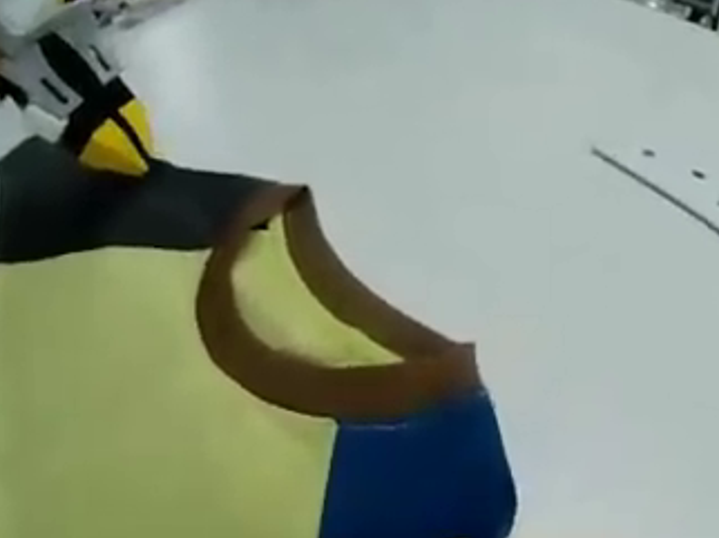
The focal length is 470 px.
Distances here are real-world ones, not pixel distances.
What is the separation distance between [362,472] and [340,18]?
0.59 m

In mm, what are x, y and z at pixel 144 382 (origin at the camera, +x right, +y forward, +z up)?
(-86, 167, -39)

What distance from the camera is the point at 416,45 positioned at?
17.11 inches

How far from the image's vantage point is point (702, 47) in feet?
1.51

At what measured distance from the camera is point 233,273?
203mm

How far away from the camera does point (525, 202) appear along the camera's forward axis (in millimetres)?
220

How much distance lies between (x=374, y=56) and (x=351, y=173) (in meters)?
0.21

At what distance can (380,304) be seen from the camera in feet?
0.58

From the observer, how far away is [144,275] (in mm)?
215

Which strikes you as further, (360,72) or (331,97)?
(360,72)

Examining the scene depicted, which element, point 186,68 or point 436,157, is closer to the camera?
point 436,157

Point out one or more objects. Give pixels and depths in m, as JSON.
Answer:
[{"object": "black sleeve", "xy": [114, 213], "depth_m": 0.268}, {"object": "blue sleeve", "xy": [416, 481], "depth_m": 0.123}, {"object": "table", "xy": [717, 382], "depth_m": 0.130}]

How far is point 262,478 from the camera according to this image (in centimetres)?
13.2

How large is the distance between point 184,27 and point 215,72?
0.43 meters

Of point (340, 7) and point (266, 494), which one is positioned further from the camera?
point (340, 7)

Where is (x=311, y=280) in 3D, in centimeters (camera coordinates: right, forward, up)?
(-2.0, 19.3, -0.4)

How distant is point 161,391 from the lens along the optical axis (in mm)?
162

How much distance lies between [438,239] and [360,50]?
1.028ft
